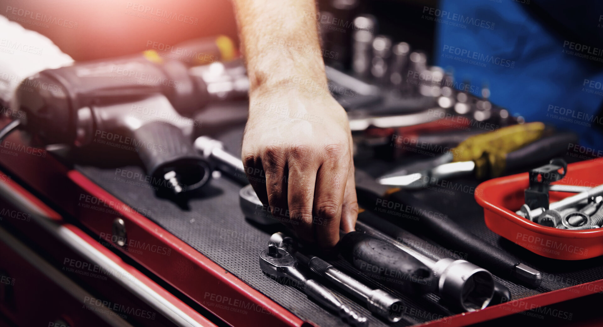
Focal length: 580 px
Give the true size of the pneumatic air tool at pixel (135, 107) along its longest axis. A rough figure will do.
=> About 24 cm.
